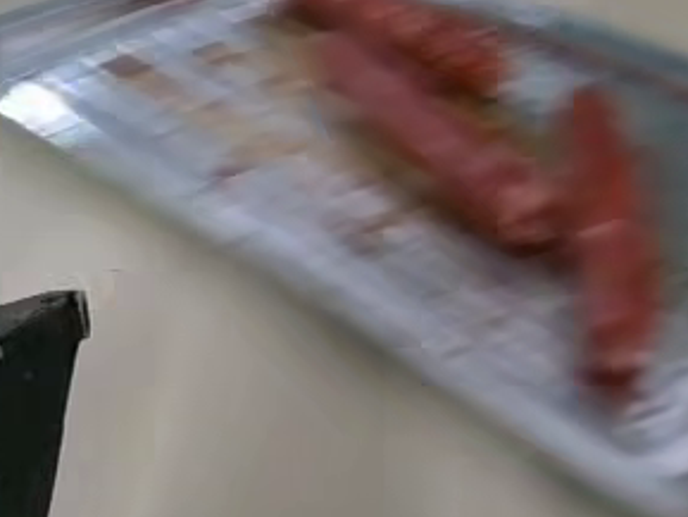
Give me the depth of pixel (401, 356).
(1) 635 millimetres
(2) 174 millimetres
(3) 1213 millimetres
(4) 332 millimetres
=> (2) 174 millimetres
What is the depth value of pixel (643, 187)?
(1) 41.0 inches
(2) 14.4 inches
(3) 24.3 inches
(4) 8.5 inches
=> (4) 8.5 inches
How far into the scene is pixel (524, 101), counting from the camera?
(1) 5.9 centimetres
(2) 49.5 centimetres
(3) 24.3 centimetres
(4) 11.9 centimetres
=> (3) 24.3 centimetres
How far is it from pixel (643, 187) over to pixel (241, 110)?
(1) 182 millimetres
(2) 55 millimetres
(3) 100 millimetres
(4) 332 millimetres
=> (3) 100 millimetres
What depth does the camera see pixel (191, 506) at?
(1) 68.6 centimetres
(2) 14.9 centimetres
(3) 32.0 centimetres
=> (2) 14.9 centimetres
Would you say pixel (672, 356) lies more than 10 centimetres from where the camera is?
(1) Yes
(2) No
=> (1) Yes
